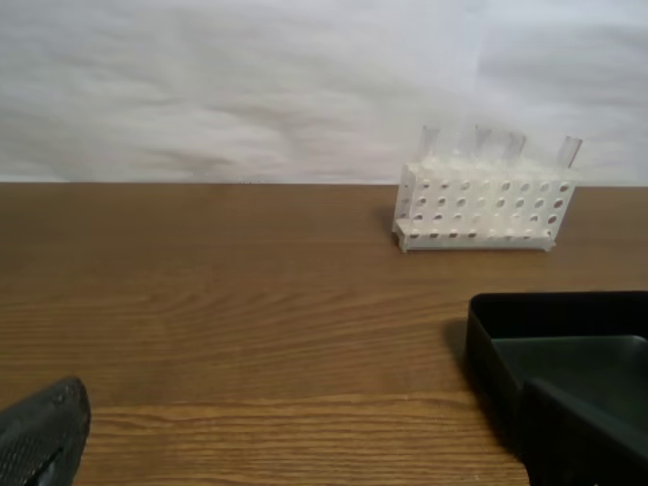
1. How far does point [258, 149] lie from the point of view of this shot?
60.6 cm.
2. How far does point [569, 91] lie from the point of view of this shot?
62.2 cm.
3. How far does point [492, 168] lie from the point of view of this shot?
48.2 cm.
